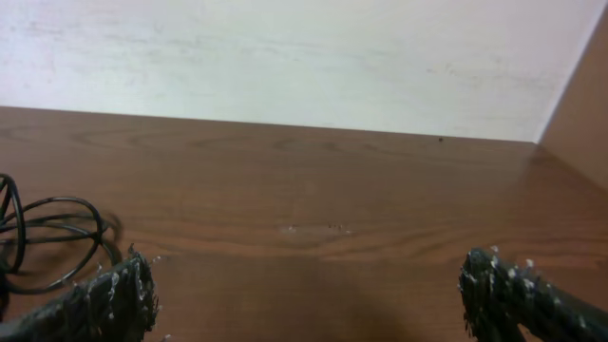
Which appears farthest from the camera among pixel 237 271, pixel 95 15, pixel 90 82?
pixel 90 82

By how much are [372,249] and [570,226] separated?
0.274 m

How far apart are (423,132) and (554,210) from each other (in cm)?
25.7

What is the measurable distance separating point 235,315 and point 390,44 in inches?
19.12

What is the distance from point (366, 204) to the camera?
0.402 m

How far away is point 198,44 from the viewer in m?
0.527

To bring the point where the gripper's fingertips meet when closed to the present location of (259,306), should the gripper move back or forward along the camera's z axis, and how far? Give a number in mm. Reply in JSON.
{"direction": "forward", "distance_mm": 171}

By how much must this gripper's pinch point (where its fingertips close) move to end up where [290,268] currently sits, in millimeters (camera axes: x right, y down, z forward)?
(-11, 62, 208)

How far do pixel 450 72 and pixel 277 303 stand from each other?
50.5cm

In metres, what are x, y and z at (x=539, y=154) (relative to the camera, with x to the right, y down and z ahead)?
(0.453, -0.029, 0.581)

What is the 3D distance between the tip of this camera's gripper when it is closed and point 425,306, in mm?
230

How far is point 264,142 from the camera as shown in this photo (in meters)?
0.540

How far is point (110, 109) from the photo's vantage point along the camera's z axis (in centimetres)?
58.1

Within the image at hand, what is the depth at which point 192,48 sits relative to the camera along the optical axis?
0.530m

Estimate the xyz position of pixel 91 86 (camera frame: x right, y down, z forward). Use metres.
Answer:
(-0.383, -0.151, 0.558)

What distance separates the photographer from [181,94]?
0.569 m

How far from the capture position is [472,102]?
0.586 m

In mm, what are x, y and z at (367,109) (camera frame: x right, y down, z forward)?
(126, -115, 590)

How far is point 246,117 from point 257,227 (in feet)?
0.983

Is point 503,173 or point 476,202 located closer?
point 476,202

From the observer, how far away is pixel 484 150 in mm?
575

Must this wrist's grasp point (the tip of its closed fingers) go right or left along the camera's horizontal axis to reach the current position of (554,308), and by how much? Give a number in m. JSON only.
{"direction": "right", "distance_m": 0.049}

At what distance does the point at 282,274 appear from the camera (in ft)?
0.974

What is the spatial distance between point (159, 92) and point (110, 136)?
0.116 m

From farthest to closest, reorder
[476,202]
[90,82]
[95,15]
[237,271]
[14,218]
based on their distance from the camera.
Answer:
[90,82]
[95,15]
[476,202]
[14,218]
[237,271]

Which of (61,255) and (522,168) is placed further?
(522,168)

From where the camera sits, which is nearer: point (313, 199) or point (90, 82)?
point (313, 199)
